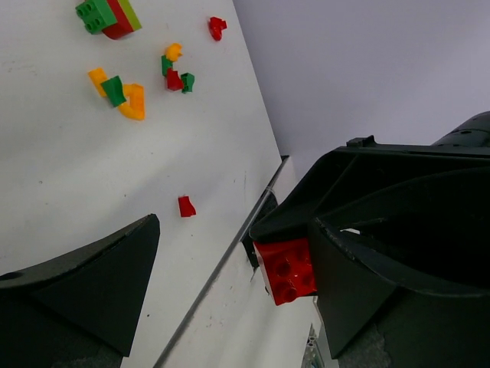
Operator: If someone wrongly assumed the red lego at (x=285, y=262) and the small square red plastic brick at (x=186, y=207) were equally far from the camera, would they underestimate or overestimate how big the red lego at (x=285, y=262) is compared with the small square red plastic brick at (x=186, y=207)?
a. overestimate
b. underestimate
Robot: a
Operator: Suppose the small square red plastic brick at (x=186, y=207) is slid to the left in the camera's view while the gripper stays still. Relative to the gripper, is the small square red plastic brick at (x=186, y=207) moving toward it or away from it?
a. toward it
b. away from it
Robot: b
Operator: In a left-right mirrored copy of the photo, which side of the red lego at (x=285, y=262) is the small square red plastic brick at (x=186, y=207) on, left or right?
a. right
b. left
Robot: a
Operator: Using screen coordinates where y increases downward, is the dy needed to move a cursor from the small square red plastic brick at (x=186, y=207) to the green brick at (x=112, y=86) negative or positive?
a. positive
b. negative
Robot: b
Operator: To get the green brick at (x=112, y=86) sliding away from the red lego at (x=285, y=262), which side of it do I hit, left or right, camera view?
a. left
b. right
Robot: b
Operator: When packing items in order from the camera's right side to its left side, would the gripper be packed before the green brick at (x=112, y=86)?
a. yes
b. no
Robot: a
